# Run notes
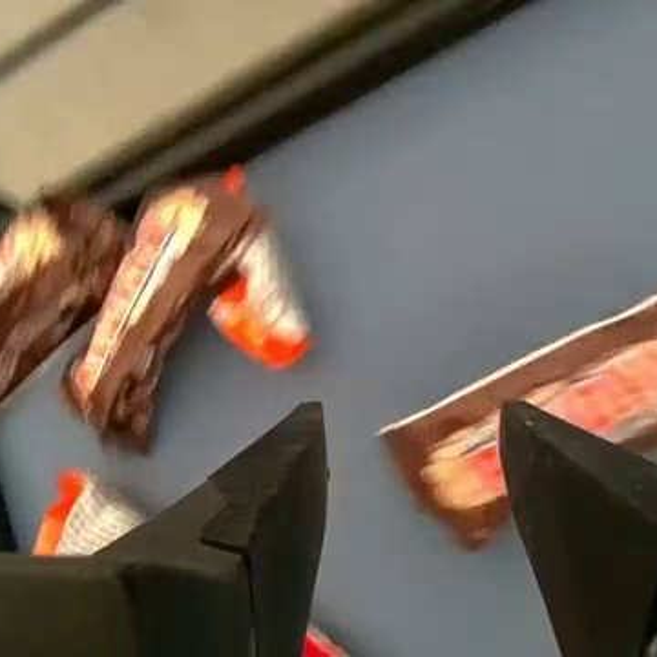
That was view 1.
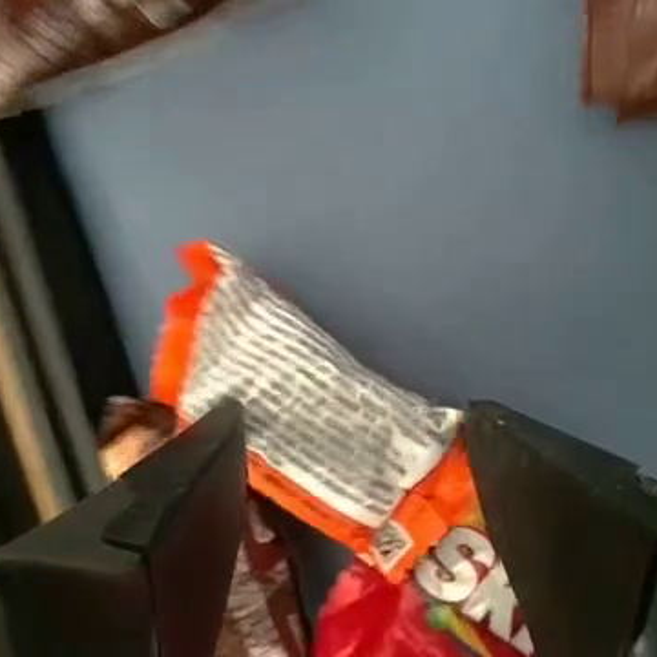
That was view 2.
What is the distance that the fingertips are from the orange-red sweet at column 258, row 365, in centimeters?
2.2

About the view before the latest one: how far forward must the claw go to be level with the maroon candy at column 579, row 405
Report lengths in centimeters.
3.1

